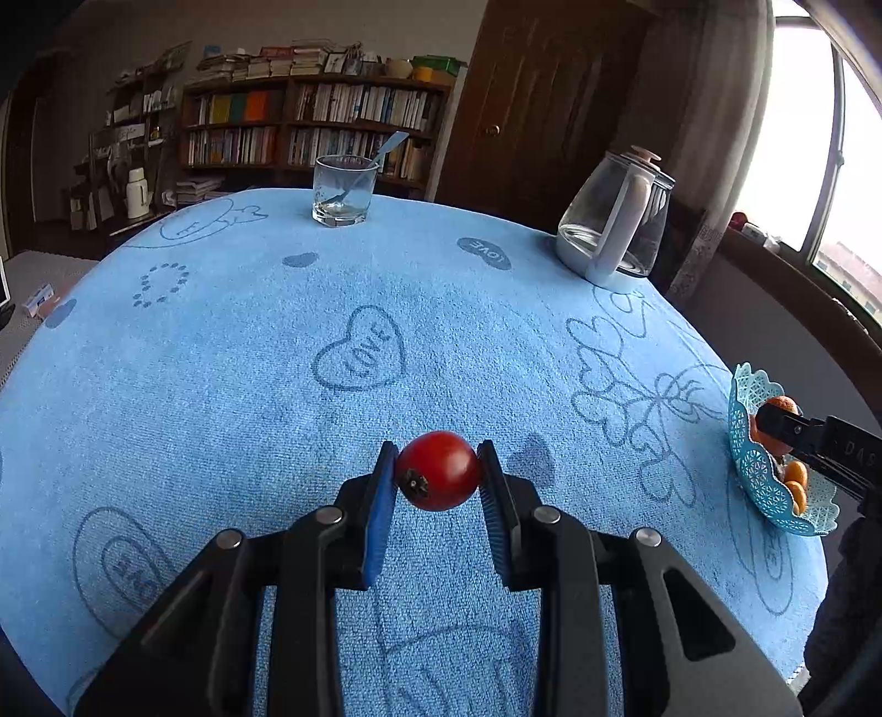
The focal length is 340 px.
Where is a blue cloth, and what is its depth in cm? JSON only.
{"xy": [276, 342], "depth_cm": 19.8}
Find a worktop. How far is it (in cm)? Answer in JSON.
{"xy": [221, 342], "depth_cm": 18.4}
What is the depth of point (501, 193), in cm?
166.5
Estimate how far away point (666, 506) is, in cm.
17.2
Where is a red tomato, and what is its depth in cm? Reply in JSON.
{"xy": [440, 470], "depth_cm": 10.4}
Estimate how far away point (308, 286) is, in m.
0.247
